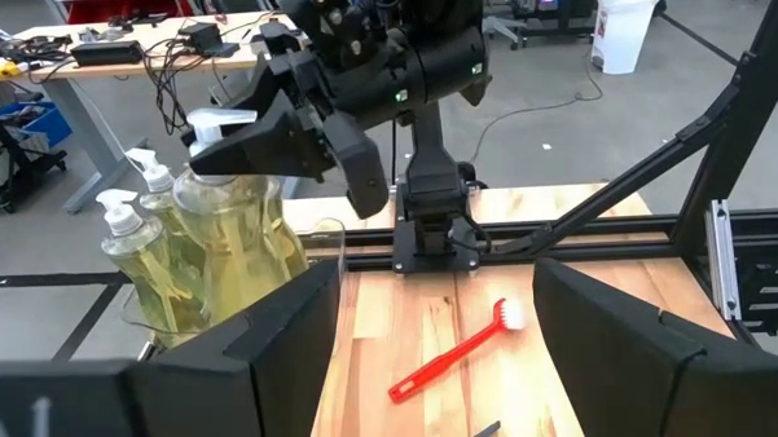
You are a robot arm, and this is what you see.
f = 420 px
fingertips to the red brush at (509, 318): 12.2 cm to the right, 25.2 cm down and 34.7 cm forward.
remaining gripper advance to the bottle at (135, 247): 29.7 cm.
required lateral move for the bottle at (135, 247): Left.
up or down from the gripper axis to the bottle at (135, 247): Down.
